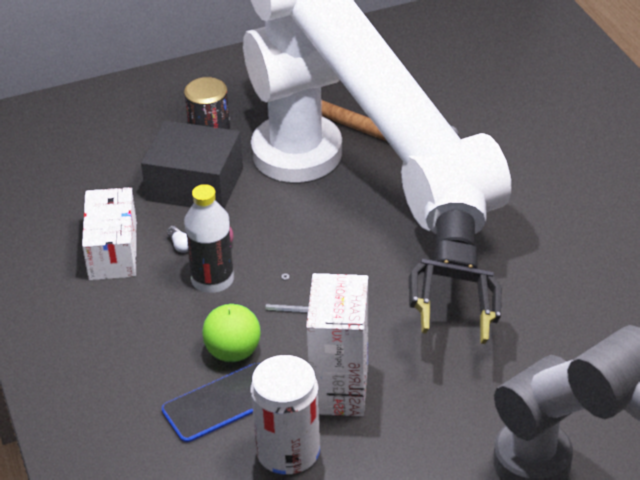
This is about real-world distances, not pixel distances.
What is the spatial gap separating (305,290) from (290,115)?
11.55 inches

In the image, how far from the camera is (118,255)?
6.831 ft

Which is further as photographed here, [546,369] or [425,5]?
[425,5]

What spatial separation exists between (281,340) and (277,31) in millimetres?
453

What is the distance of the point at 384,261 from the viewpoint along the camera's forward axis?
6.967 feet

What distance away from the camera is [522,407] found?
1.715 m

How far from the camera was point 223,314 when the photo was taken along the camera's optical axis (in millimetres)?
1948

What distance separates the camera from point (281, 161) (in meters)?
2.248

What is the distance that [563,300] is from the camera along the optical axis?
6.738 feet

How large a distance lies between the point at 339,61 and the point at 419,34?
0.559 metres

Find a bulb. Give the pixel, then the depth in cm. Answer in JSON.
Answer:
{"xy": [178, 239], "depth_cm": 213.2}

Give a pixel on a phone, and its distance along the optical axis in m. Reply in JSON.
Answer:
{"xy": [212, 405], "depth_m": 1.913}

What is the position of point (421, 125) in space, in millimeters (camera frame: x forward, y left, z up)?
(2017, -142, 160)

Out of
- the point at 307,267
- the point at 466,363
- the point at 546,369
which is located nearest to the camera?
the point at 546,369

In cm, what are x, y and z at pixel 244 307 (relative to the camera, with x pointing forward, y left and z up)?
(197.5, 10.3, -9.2)

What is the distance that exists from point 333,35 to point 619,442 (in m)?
0.679

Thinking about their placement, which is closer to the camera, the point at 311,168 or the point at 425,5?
the point at 311,168

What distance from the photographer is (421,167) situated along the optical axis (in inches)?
78.76

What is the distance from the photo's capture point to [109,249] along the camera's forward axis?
81.61 inches
